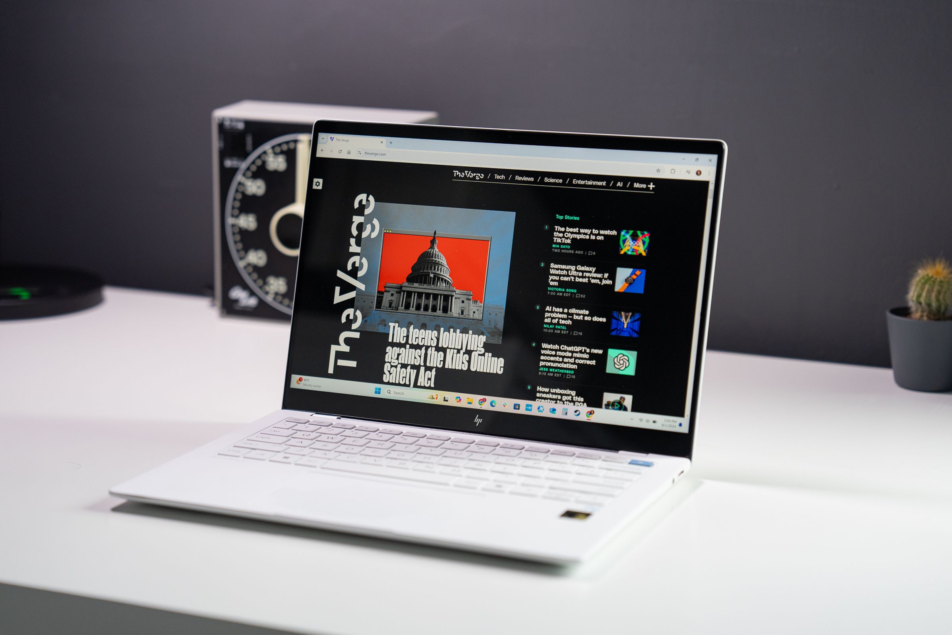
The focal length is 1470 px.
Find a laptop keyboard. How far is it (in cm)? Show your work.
Location: (443, 459)
Edge pixels: (226, 447), (637, 478)
Apparent size = sqrt((637 - 226)^2 + (478 - 447)^2) = 412 px
Actual size ≈ 26.5 cm
Distance = focal length * actual size / apparent size = 1470 * 26.5 / 412 = 94.6 cm
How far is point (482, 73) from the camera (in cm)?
137.1
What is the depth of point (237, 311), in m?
1.375
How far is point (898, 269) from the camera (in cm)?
130.0
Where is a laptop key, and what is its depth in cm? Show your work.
Location: (389, 472)
Edge pixels: (322, 466), (454, 480)
Apparent size = sqrt((454 - 322)^2 + (480 - 466)^2) = 133 px
Actual size ≈ 8.3 cm
Distance = focal length * actual size / apparent size = 1470 * 8.3 / 133 = 91.7 cm
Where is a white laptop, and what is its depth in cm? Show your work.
Location: (477, 340)
Edge pixels: (144, 502), (720, 192)
Apparent size = sqrt((720 - 144)^2 + (502 - 192)^2) = 654 px
Actual size ≈ 44.8 cm
Distance = focal length * actual size / apparent size = 1470 * 44.8 / 654 = 100.7 cm
